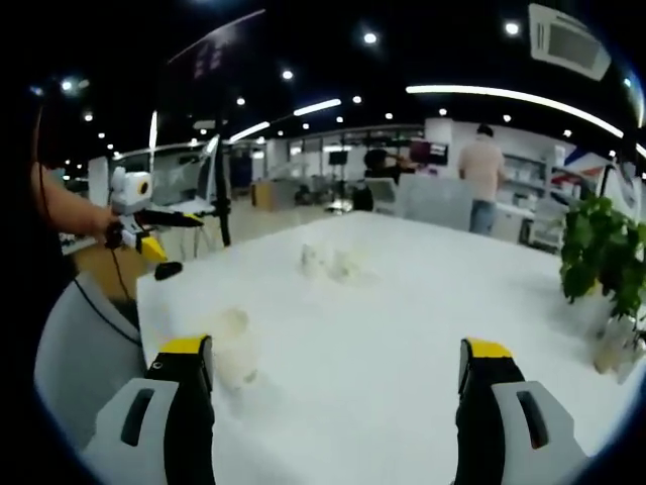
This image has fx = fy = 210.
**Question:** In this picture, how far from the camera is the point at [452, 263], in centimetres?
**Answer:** Its depth is about 58.9cm.

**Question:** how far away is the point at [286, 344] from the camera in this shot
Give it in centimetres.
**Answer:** Roughly 30.4cm.

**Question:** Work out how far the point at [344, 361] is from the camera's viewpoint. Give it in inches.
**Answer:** 10.8in.

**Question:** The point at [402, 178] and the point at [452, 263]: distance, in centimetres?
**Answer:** 72.9cm or so.

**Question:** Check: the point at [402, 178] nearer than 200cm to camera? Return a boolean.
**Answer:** True

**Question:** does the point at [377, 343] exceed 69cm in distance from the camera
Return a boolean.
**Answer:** False

